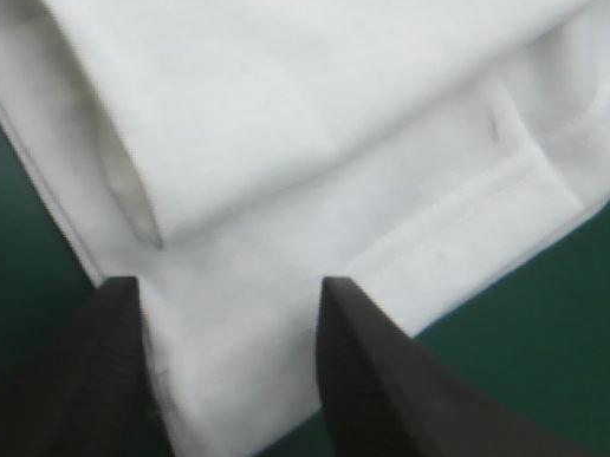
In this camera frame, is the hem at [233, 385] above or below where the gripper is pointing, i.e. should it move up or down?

down

